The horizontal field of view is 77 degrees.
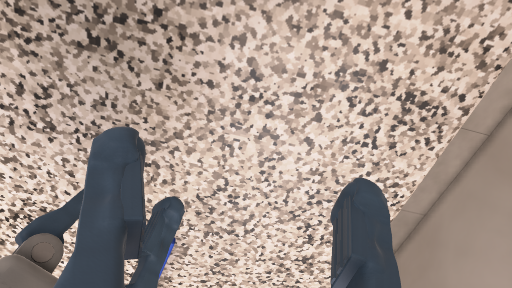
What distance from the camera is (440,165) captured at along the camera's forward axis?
132.4 cm

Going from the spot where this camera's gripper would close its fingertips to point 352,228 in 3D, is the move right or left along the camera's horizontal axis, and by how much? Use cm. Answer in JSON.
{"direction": "right", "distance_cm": 3.4}

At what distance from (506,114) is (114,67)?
1.40 m

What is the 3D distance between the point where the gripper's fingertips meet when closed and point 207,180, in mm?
169

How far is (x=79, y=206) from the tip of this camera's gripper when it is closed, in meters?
0.10

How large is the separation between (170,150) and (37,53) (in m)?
0.12

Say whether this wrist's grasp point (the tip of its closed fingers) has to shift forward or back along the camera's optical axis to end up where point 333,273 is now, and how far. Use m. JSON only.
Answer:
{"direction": "back", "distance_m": 0.024}

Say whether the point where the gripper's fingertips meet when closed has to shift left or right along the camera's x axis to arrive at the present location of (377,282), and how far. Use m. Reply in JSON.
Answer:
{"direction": "right", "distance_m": 0.037}

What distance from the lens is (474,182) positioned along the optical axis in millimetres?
1258

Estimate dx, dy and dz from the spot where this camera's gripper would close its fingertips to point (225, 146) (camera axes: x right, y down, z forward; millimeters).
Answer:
(-21, -10, 142)

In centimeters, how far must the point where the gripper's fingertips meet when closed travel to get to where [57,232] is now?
10.4

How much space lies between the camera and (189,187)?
29.0 centimetres

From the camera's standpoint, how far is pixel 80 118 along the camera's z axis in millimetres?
253

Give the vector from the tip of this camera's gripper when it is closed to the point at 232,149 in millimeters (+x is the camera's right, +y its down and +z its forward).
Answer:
(-15, -8, 144)

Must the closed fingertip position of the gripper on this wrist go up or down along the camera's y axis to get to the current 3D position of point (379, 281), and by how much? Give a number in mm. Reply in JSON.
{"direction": "down", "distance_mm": 25}

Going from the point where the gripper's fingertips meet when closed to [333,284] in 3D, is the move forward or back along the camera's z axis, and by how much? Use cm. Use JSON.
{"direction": "back", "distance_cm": 2.5}

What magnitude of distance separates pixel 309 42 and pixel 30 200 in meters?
0.29

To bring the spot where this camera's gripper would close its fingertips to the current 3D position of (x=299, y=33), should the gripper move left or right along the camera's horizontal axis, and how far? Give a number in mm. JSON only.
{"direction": "right", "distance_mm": 33}

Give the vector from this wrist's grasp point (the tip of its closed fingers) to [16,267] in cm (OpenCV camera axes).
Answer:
(-9.1, 3.7, 0.5)

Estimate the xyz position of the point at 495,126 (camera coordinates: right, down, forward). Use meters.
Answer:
(0.905, -0.066, 1.217)
